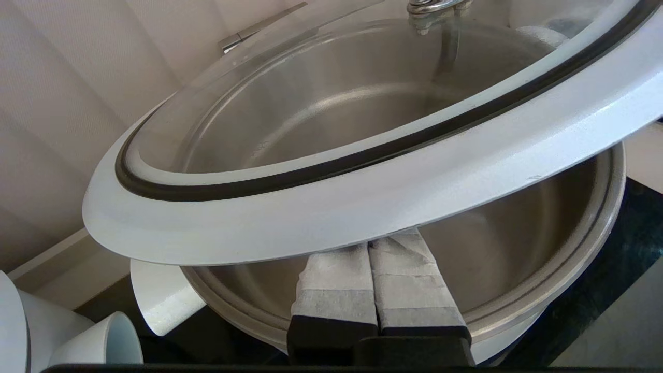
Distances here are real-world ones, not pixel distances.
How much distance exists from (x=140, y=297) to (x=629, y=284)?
1.213 feet

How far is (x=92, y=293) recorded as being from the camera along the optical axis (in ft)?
1.106

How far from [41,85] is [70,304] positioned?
21.4 cm

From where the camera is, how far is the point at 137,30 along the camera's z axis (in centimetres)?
33.2

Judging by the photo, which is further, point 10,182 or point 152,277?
point 10,182

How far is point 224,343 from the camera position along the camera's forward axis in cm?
28.5

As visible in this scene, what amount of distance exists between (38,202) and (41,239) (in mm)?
51

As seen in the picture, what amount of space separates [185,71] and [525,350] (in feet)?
1.376

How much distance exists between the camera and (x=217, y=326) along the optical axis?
0.293m

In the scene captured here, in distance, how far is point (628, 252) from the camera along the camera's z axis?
0.928 ft

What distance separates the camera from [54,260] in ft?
1.141

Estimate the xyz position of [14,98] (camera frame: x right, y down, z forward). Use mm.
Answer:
(-286, -83, 300)

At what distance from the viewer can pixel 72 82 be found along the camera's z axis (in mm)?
319

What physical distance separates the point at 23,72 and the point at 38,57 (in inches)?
0.75

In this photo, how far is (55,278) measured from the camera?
354mm

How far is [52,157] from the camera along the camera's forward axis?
340mm

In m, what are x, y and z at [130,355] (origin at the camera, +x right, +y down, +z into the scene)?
(-0.142, 0.115, 0.234)

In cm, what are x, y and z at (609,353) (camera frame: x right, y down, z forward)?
(20.1, 11.8, 24.3)

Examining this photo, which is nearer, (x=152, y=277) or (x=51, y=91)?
(x=152, y=277)

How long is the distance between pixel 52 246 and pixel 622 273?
0.577 meters

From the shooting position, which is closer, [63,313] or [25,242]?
[63,313]
